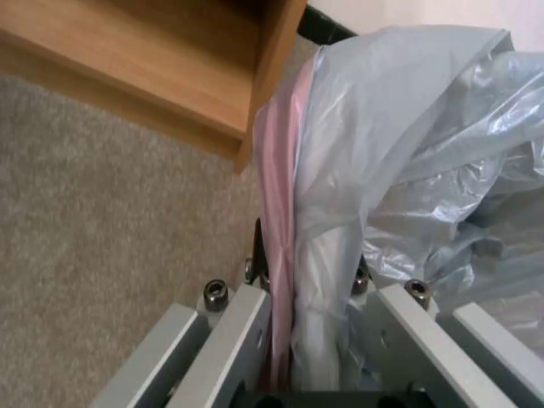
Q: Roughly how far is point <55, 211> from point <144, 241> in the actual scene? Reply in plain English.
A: The actual distance between point <55, 211> and point <144, 241> is close to 10.3 cm.
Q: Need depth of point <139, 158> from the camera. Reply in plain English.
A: Measured from the camera, point <139, 158> is 39.0 cm away.
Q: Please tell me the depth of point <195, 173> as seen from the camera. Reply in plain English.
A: Point <195, 173> is at a depth of 41.5 cm.
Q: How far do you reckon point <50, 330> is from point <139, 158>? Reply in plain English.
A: The distance of point <50, 330> from point <139, 158> is about 18.6 cm.
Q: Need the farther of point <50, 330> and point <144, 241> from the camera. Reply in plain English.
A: Given point <50, 330> and point <144, 241>, the farther one from the lens is point <144, 241>.
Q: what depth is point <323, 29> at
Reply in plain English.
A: By my estimate, point <323, 29> is 60.9 cm from the camera.
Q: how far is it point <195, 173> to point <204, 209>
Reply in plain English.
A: A straight line from point <195, 173> to point <204, 209> would be 4.6 cm long.
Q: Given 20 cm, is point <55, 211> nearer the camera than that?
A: No.
